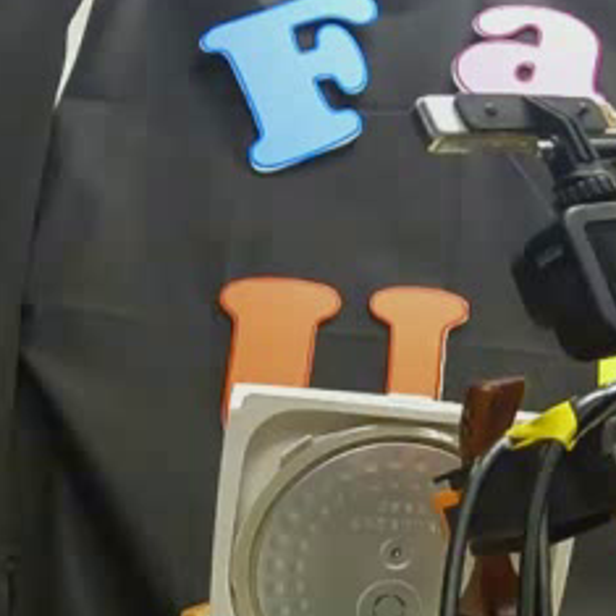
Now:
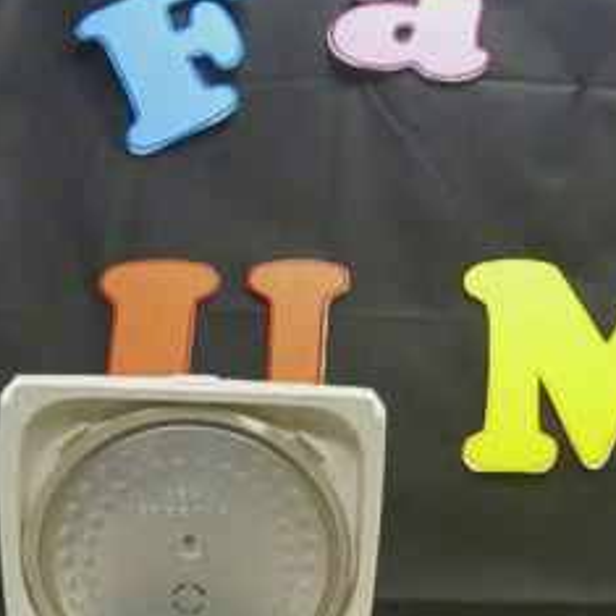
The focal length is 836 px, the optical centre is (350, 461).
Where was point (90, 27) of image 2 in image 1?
[215, 41]
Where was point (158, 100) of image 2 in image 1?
[284, 120]
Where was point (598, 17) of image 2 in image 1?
out of view
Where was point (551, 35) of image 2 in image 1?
out of view
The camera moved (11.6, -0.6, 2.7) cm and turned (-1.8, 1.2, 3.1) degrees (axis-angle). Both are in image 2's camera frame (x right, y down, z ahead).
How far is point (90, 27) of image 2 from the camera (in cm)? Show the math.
In image 1: (215, 41)
Lens distortion: too large to triangulate
Depth by eye ≈ 101.0 cm
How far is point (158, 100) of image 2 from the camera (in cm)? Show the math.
In image 1: (284, 120)
Lens distortion: too large to triangulate
Depth by eye ≈ 100.5 cm
